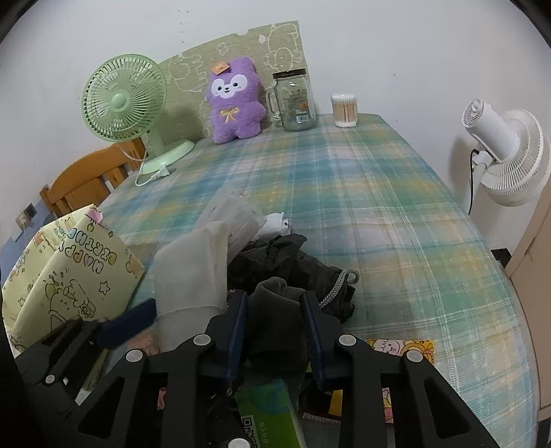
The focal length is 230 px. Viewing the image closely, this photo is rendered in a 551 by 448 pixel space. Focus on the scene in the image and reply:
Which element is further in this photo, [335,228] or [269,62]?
[269,62]

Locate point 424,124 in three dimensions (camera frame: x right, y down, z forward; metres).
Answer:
(0.426, -0.297, 0.500)

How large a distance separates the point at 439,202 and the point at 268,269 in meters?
0.21

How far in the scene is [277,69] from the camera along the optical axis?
48.1 centimetres

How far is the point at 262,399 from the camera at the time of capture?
9.0cm

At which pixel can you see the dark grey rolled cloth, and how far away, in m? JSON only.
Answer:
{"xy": [275, 314], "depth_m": 0.111}

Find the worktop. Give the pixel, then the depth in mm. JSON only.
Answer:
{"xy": [367, 193], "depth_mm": 245}

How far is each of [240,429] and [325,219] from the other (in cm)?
19.6

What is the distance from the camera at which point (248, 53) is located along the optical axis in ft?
1.49

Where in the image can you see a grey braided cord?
(336, 287)

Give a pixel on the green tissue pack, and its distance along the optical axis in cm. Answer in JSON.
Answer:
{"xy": [271, 420], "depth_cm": 8.0}

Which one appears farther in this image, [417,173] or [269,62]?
[269,62]

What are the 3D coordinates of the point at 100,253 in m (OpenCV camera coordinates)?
(-0.163, 0.024, 0.162)

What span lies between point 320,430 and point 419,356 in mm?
80

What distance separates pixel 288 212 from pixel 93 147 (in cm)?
88.6

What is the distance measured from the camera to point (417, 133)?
52.2cm

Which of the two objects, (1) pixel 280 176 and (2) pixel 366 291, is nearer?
(2) pixel 366 291

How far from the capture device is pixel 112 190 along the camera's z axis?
2.520ft

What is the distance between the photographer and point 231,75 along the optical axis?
1.482 feet

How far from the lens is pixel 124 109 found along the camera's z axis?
367mm

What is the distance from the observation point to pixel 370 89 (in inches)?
18.78
